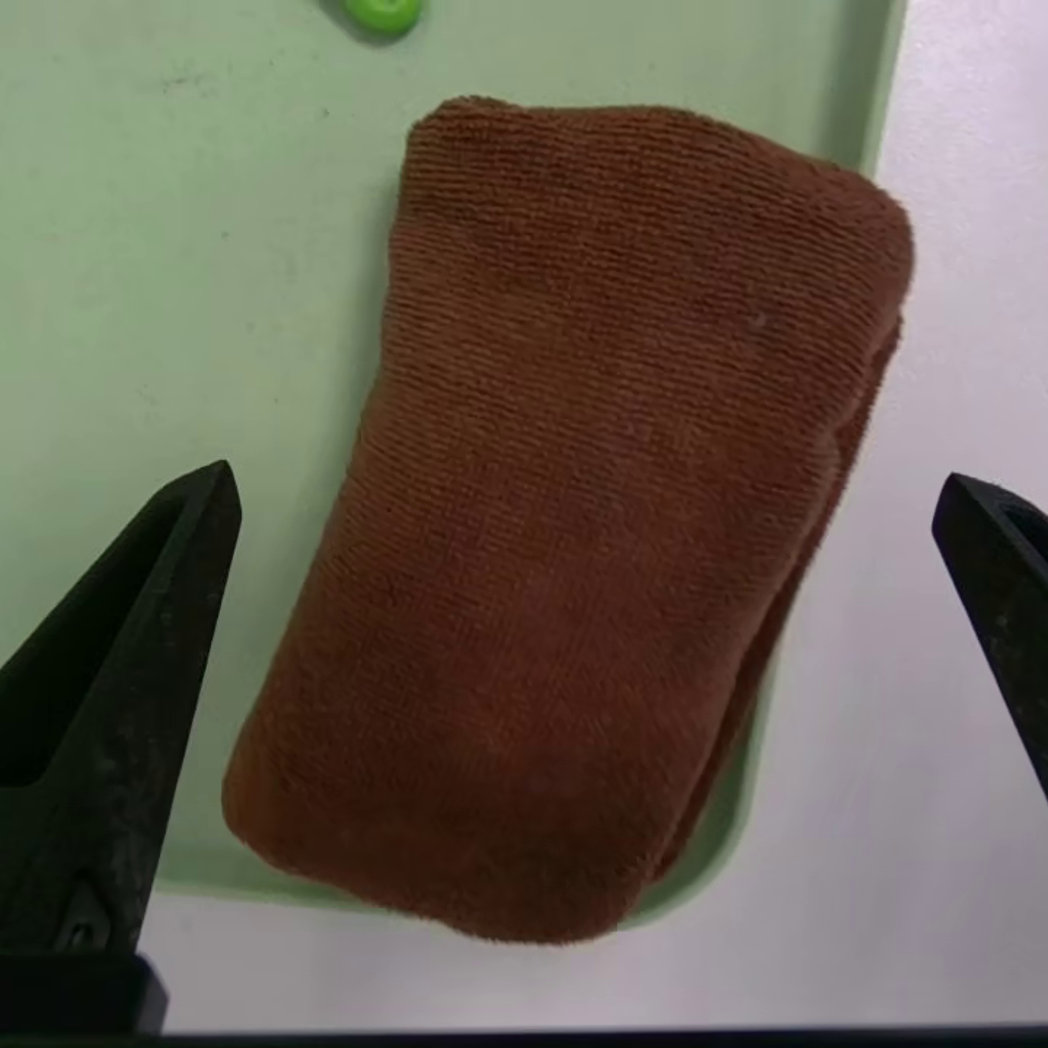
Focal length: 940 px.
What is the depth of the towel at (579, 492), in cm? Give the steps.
Real size ≈ 12.5 cm
Edges: (455, 927), (689, 112)
Size in the image = √((689 − 455)² + (927 − 112)²) = 848 px
Depth = focal length × real size / size in the image = 940 × 12.5 / 848 = 13.9 cm
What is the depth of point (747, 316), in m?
0.123
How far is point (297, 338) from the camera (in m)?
0.178
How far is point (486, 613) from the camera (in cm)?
13.3
